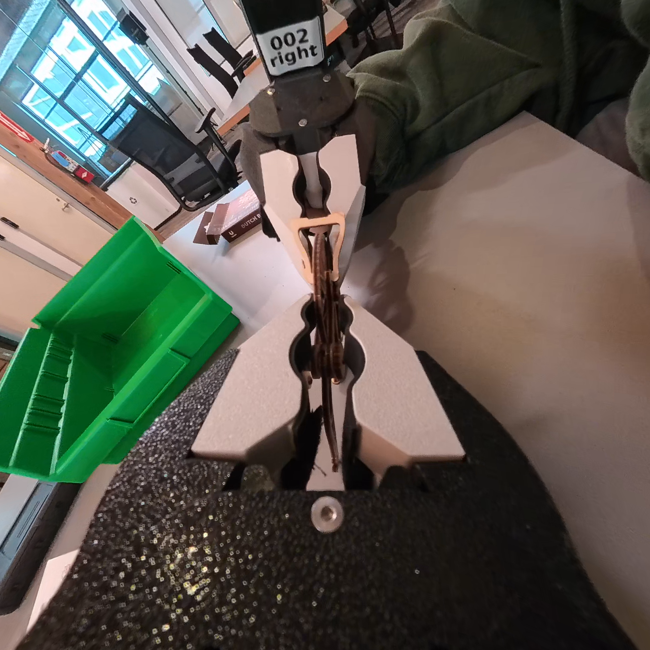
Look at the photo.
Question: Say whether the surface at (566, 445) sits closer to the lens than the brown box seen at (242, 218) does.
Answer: Yes.

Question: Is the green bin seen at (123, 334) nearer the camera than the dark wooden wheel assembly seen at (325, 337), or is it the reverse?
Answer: Should be the dark wooden wheel assembly.

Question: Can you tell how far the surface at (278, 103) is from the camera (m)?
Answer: I'd estimate 0.188 m.

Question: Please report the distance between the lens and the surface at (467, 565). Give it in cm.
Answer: About 4.4 cm from the camera.

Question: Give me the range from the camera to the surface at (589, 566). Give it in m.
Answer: Roughly 0.095 m.

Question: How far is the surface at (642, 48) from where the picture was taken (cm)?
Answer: Approximately 19.9 cm.

